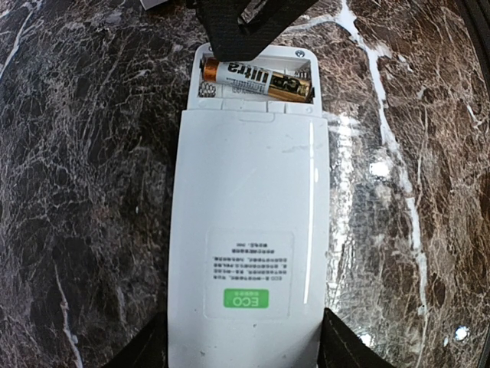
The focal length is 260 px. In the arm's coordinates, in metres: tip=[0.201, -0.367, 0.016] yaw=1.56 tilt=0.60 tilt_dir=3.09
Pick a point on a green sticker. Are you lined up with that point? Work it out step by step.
Green sticker: pixel (237, 298)
Spot straight below the gripper: (244, 324)
Offset right in the image ≈ -0.002 m
Offset up in the image ≈ 0.015 m
Image right, in the arm's axes = (cos(yaw), sin(yaw)) = (cos(1.56), sin(1.56)) = (0.011, 1.000)
Image up, in the arm's axes = (-sin(yaw), cos(yaw)) = (-1.000, 0.011)
Move = offset right × image right + offset up × image up = -0.002 × (0.011, 1.000) + 0.015 × (-1.000, 0.011) = (-0.015, -0.002) m
Goal = tip + move = (0.201, -0.367) + (-0.015, -0.002) = (0.186, -0.369) m
Length of the move = √((-0.015)² + (-0.002)²) = 0.015 m
Lined up (within 0.02 m)? 0.015 < 0.02, so yes
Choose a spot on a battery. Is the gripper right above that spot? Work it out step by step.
Battery: pixel (285, 87)
Spot straight below the gripper: (244, 324)
Offset right in the image ≈ 0.017 m
Offset up in the image ≈ 0.090 m
Image right, in the arm's axes = (cos(yaw), sin(yaw)) = (cos(1.56), sin(1.56)) = (0.011, 1.000)
Image up, in the arm's axes = (-sin(yaw), cos(yaw)) = (-1.000, 0.011)
Move = offset right × image right + offset up × image up = 0.017 × (0.011, 1.000) + 0.090 × (-1.000, 0.011) = (-0.090, 0.018) m
Goal = tip + move = (0.201, -0.367) + (-0.090, 0.018) = (0.111, -0.349) m
Length of the move = √((-0.090)² + 0.018²) = 0.092 m
Lined up (within 0.02 m)? 0.092 ≥ 0.02, so no
